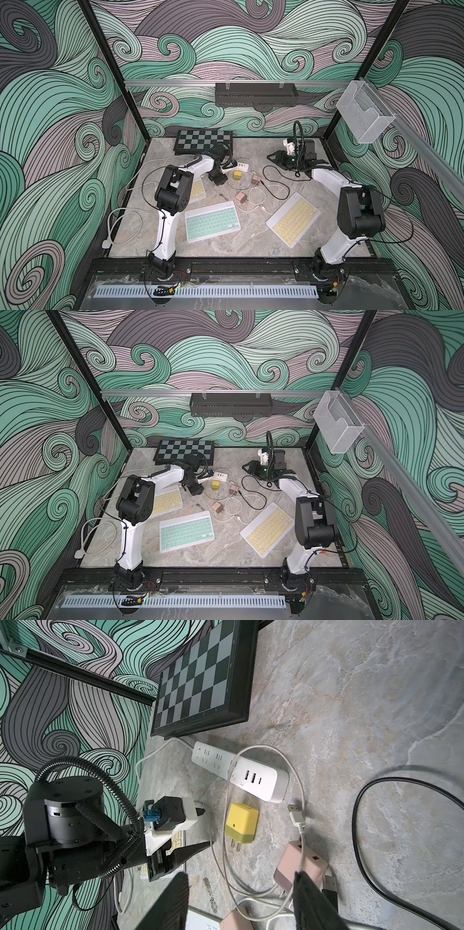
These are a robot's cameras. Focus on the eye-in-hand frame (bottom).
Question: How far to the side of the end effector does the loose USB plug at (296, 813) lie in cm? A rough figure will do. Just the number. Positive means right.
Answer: 7

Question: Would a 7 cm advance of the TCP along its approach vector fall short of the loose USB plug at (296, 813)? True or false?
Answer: True.

